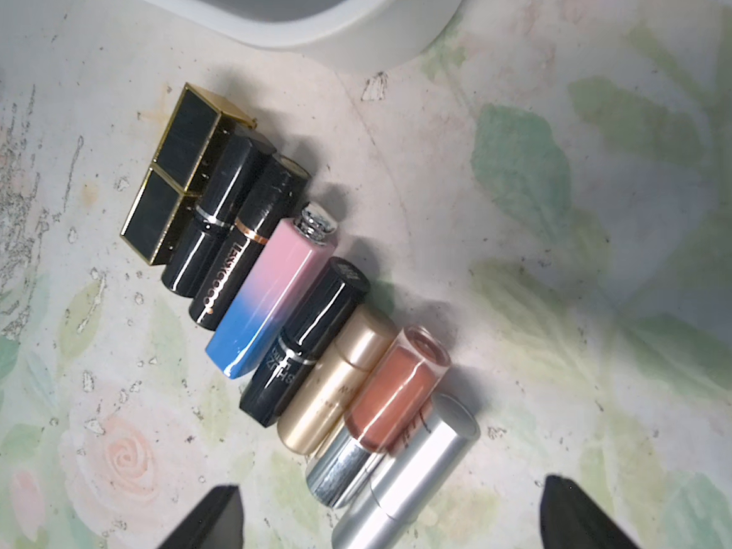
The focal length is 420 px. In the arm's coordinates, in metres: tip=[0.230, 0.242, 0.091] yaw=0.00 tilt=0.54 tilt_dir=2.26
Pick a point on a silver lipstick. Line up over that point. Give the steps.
Silver lipstick: pixel (426, 468)
Where the gripper would land: (456, 381)
Offset right in the image ~ -0.007 m
Offset up in the image ~ -0.025 m
Image right, in the arm's axes = (cos(yaw), sin(yaw)) = (cos(0.00), sin(0.00)) = (1.000, 0.000)
Image up, in the arm's axes = (-sin(yaw), cos(yaw)) = (0.000, 1.000)
Move = offset right * image right + offset up * image up = -0.007 * (1.000, 0.000) + (-0.025) * (0.000, 1.000) = (-0.007, -0.025) m
Target = tip + move = (0.230, 0.242) + (-0.007, -0.025) = (0.223, 0.217) m
Distance to move = sqrt((-0.007)**2 + (-0.025)**2) = 0.026 m
Lined up already (within 0.02 m)? 0.026 >= 0.02, so no
